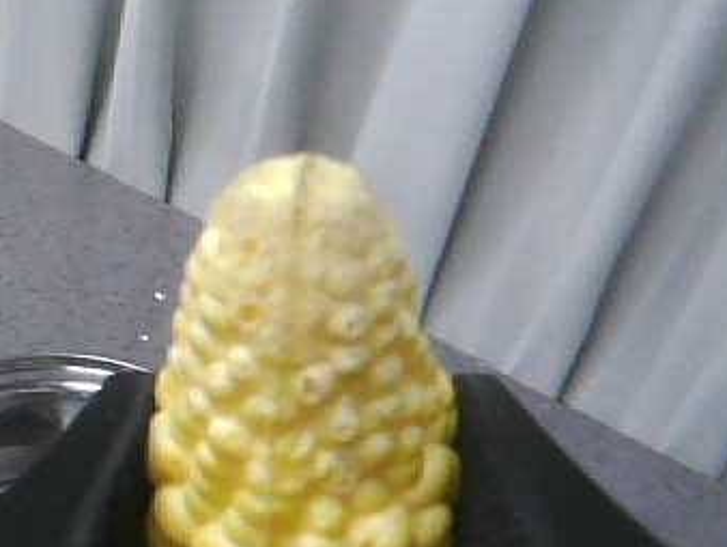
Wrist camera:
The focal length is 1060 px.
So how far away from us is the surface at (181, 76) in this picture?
About 33.5 in.
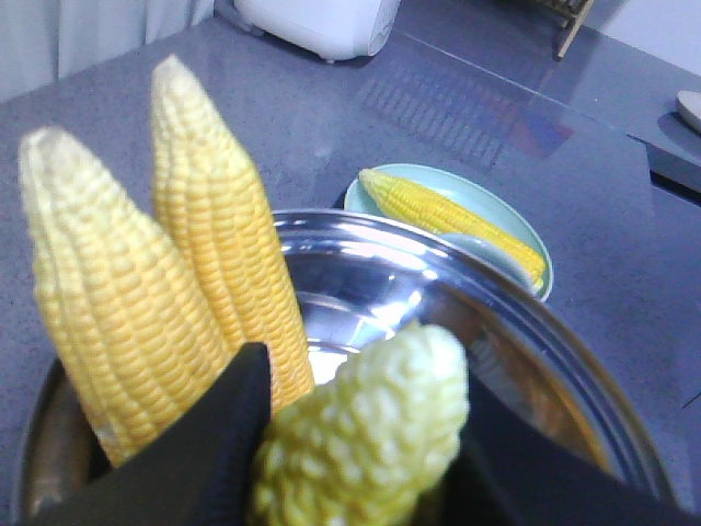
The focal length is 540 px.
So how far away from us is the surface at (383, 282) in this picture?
About 11.5 in.
